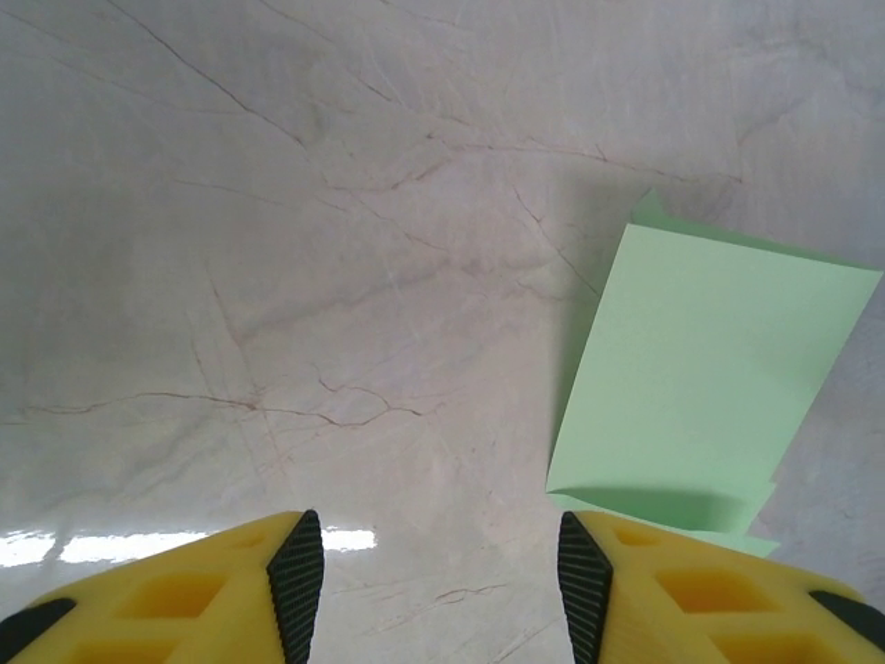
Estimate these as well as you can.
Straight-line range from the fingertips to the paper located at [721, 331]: 14.2 centimeters.
